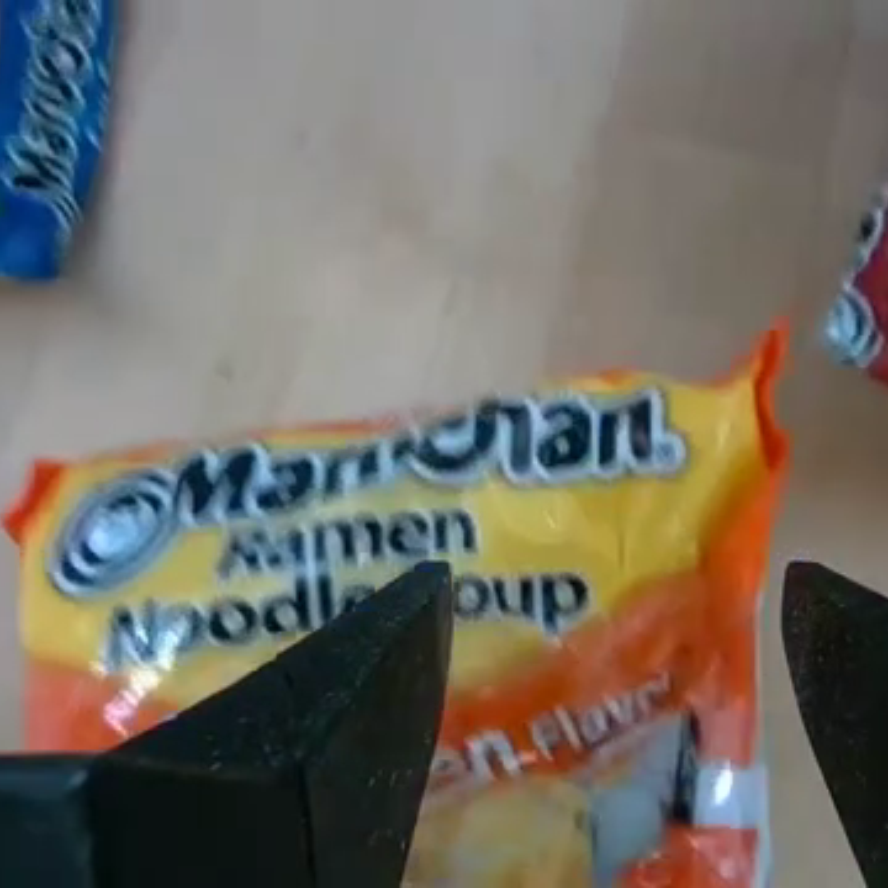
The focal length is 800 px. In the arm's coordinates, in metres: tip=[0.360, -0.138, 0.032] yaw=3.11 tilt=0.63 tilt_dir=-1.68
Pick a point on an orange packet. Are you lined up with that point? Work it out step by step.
Orange packet: pixel (571, 538)
Spot straight below the gripper: (614, 591)
Offset right in the picture: about -0.005 m
Offset up in the picture: about 0.007 m
Picture right, in the arm's axes = (cos(yaw), sin(yaw)) = (cos(3.11), sin(3.11)) = (-1.000, 0.032)
Picture up, in the arm's axes = (-sin(yaw), cos(yaw)) = (-0.032, -1.000)
Move = offset right * picture right + offset up * picture up = -0.005 * (-1.000, 0.032) + 0.007 * (-0.032, -1.000) = (0.005, -0.007) m
New position = tip + move = (0.360, -0.138) + (0.005, -0.007) = (0.365, -0.145) m
Distance to move = sqrt(0.005^2 + (-0.007)^2) = 0.009 m
Lined up (within 0.02 m)? 0.009 < 0.02, so yes
